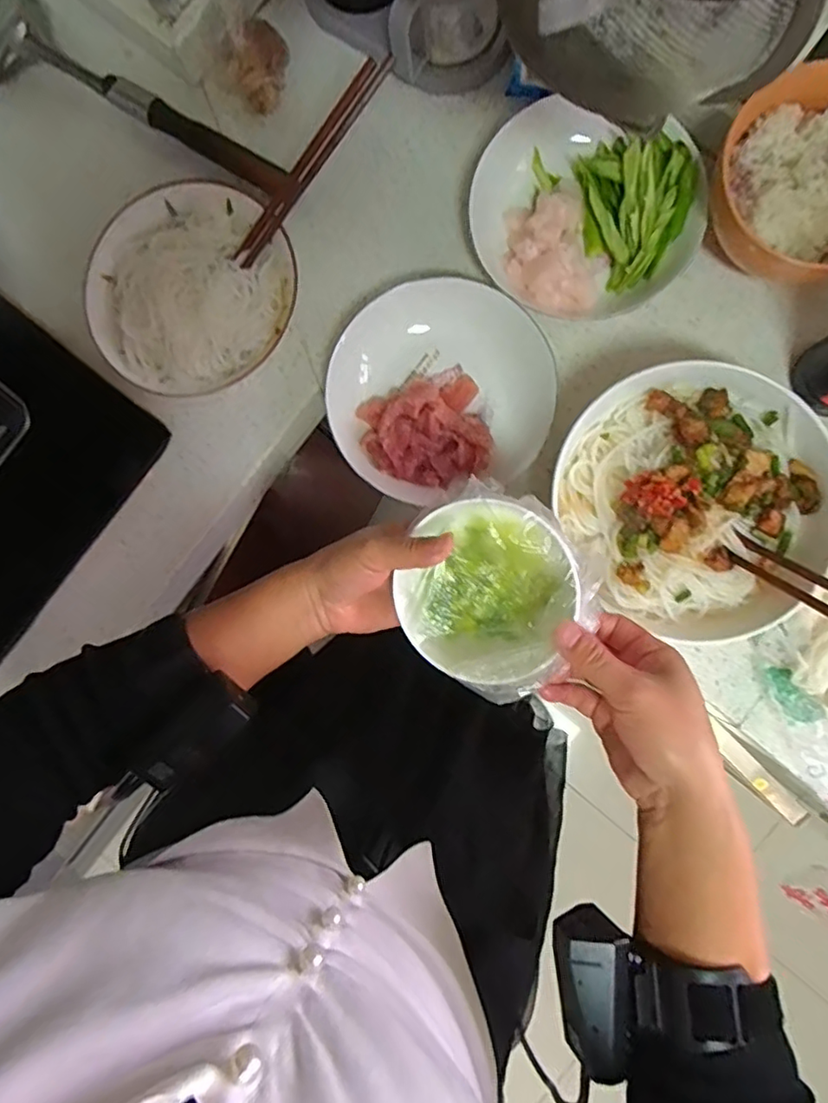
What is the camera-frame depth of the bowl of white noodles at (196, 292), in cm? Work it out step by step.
Opposite edges: (190, 179), (190, 397)
Real size across the line of sight ~ 18.3 cm
Size in the image = 397 - 179 = 218 px
Focal length ~ 590 px
Depth = focal length * real size / size in the image = 590 * 18.3 / 218 = 49.5 cm
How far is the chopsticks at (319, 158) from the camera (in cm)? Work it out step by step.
Opposite edges: (386, 57), (240, 266)
Real size across the line of sight ~ 19.7 cm
Size in the image = sqrt((386 - 240)**2 + (266 - 57)**2) = 255 px
Depth = focal length * real size / size in the image = 590 * 19.7 / 255 = 45.6 cm
